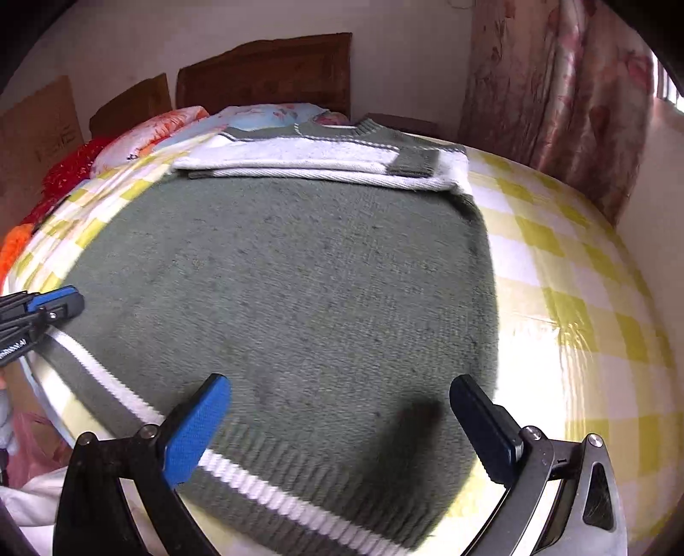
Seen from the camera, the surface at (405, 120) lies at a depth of 132.8 cm.
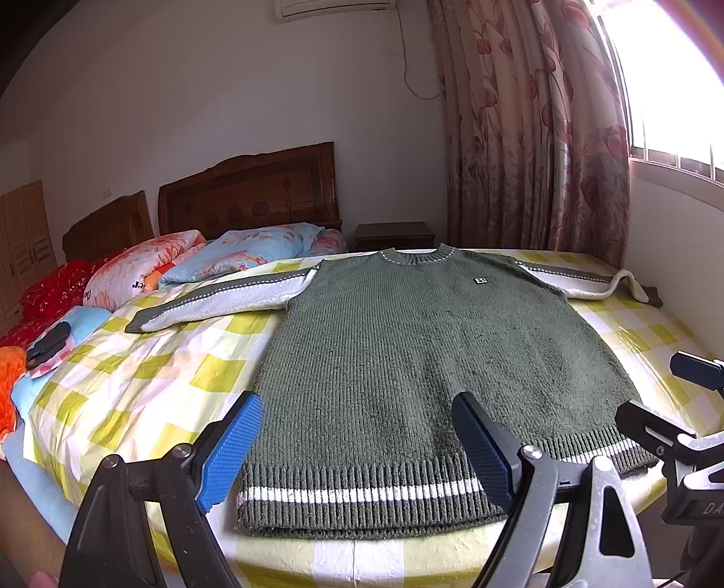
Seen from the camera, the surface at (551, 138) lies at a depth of 48.5 cm.
